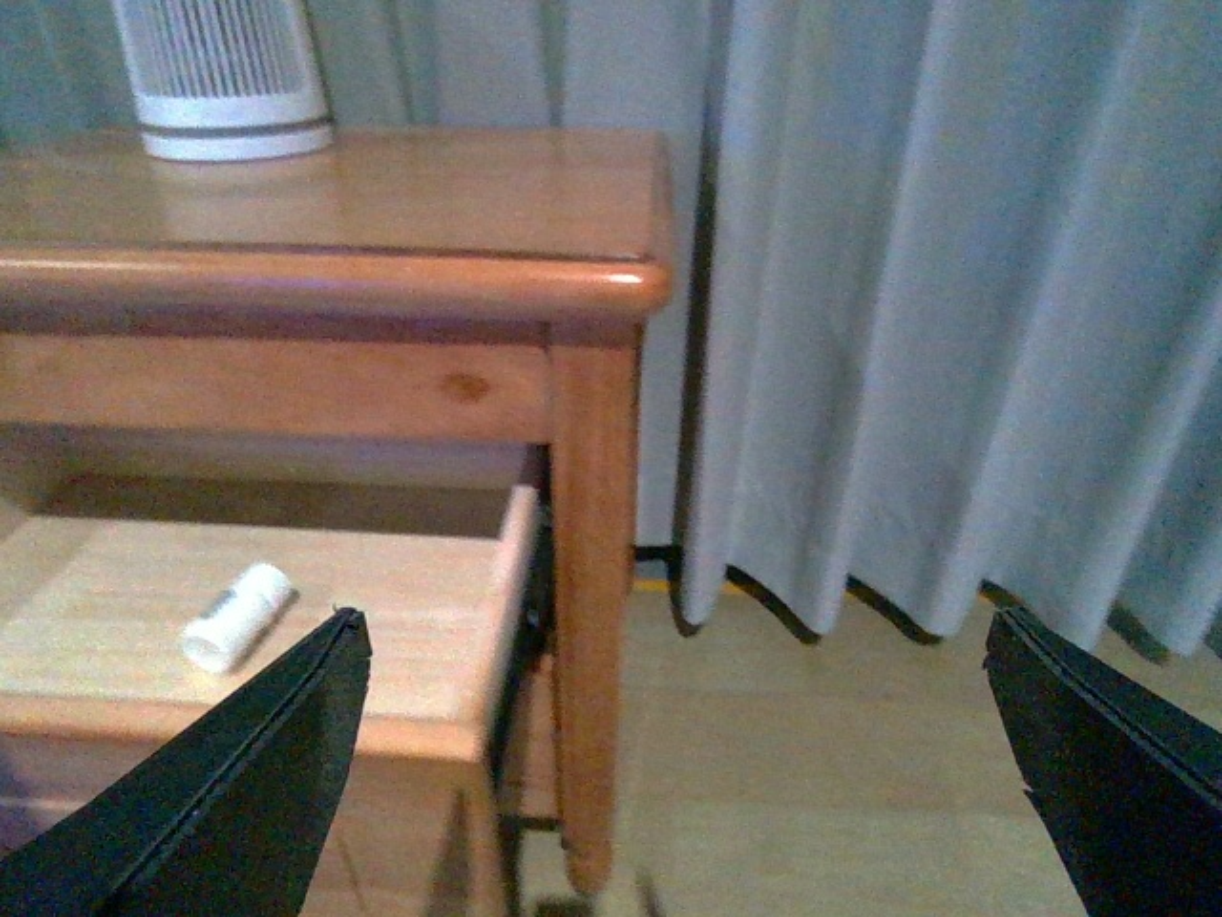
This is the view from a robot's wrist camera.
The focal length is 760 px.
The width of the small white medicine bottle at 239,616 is 3.0 cm.
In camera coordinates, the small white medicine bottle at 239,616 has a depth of 38.2 cm.
